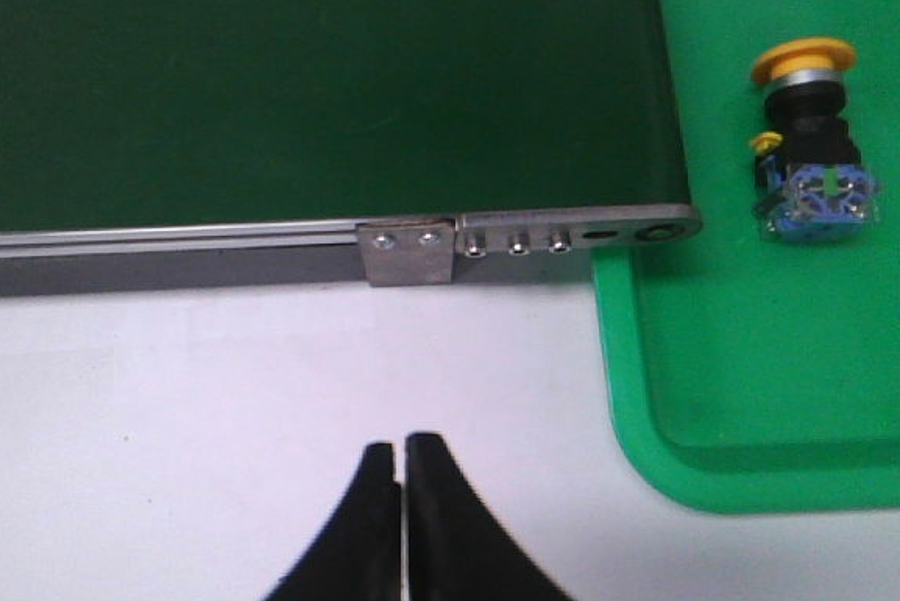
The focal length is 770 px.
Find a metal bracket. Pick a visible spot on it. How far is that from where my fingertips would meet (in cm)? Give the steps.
Where the fingertips would meet: pixel (415, 498), depth: about 11.7 cm
Metal bracket: pixel (403, 252), depth: about 26.8 cm
Ahead = object depth - fingertip depth = 26.8 - 11.7 = 15.1 cm
Right of the fingertips: about 0.0 cm
Down from the fingertips: about -4.4 cm
Straight-line distance = sqrt(ahead^2 + right^2 + down^2) = sqrt(15.1^2 + 0.0^2 + (-4.4)^2) = 15.7 cm
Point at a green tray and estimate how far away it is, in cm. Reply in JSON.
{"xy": [752, 348], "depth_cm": 30.3}
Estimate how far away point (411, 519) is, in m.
0.09
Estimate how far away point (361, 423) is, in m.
0.30
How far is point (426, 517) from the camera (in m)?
0.09
